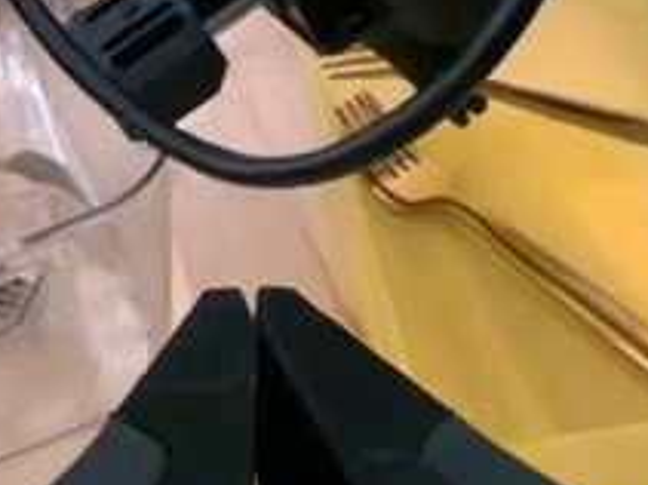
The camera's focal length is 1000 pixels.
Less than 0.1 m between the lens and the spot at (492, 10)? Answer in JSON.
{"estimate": false}

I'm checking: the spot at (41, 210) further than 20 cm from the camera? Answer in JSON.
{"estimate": true}

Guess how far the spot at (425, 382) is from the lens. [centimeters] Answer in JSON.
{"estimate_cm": 33.4}

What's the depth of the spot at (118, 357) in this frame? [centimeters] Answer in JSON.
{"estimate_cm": 33.8}

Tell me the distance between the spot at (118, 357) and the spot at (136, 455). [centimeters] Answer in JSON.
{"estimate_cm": 27.7}

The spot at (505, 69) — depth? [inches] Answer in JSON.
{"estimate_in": 15.9}

